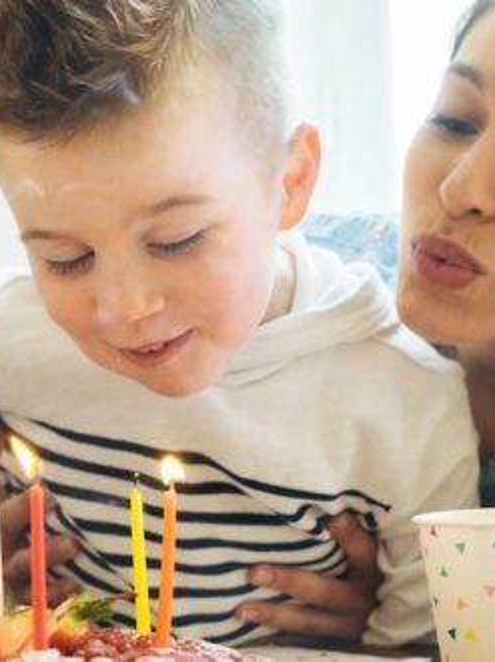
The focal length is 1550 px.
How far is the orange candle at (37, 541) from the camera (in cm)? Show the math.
Edges: (23, 439), (48, 646)
Actual size ≈ 12.2 cm
Size in pixels = √((48 - 23)² + (646 - 439)²) = 209 px
Depth = focal length × actual size / size in pixels = 1550 × 12.2 / 209 = 90.5 cm
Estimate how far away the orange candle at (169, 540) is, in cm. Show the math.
Edges: (173, 455), (165, 647)
Actual size ≈ 11.6 cm
Size in pixels = √((173 - 165)² + (647 - 455)²) = 192 px
Depth = focal length × actual size / size in pixels = 1550 × 11.6 / 192 = 93.6 cm
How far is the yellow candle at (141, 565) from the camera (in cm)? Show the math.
Edges: (134, 476), (145, 636)
Actual size ≈ 10.0 cm
Size in pixels = √((145 - 134)² + (636 - 476)²) = 160 px
Depth = focal length × actual size / size in pixels = 1550 × 10.0 / 160 = 96.9 cm
